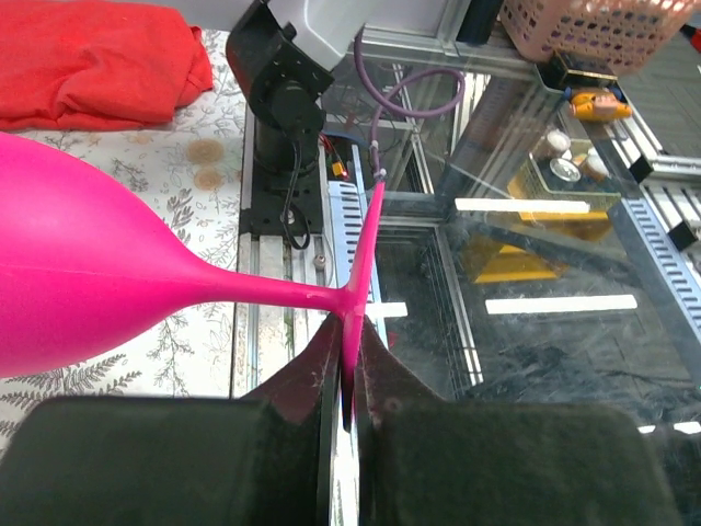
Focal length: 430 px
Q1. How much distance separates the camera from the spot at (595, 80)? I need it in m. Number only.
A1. 0.644

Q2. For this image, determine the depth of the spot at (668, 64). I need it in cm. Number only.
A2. 258.4

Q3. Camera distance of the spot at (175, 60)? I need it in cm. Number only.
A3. 48.7

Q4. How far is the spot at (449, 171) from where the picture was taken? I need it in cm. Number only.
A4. 51.0

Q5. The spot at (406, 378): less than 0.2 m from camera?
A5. yep

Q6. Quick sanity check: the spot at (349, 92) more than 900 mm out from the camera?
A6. nope

